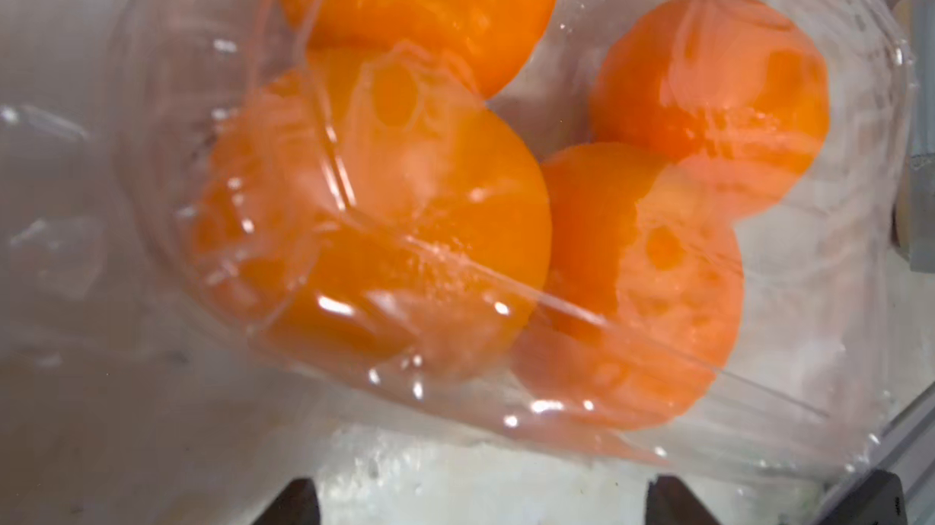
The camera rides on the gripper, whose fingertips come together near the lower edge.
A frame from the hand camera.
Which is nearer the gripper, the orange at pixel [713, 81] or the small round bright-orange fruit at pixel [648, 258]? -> the small round bright-orange fruit
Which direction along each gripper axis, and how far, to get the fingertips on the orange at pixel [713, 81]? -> right: 2.7 inches; up: 2.1 inches; forward: 3.5 inches
